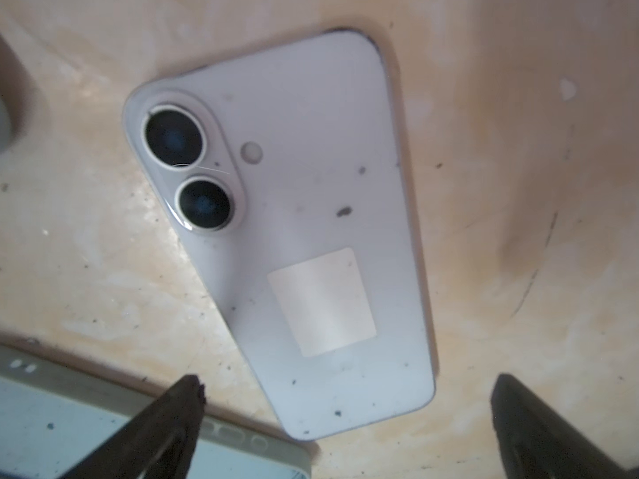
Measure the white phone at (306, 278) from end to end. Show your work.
Physical span ≈ 14.6 cm
Edge pixels: (243, 56), (349, 429)
Apparent span = √((349 - 243)² + (429 - 56)²) = 388 px
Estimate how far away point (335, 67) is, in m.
0.08
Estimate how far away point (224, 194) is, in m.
0.09
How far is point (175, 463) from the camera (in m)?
0.08
